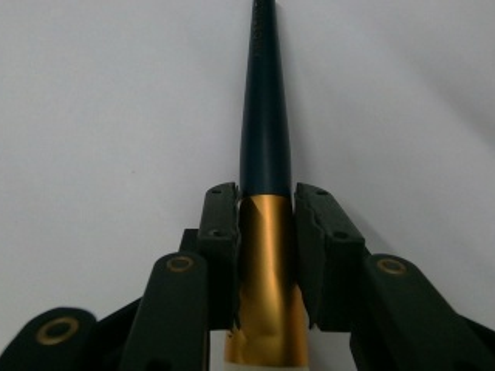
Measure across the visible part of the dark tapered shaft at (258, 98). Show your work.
Real size: about 1.2 cm
Edge pixels: (245, 98), (283, 98)
Size in pixels = 283 - 245 = 38 px
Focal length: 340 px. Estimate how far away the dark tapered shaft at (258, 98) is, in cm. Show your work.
Distance = focal length * real size / size in pixels = 340 * 1.2 / 38 = 10.7 cm
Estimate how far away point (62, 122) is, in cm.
14.5
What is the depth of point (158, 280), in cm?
6.1
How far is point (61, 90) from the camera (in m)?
0.15
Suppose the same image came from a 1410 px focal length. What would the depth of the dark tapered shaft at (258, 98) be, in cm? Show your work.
Distance = focal length * real size / size in pixels = 1410 * 1.2 / 38 = 44.5 cm
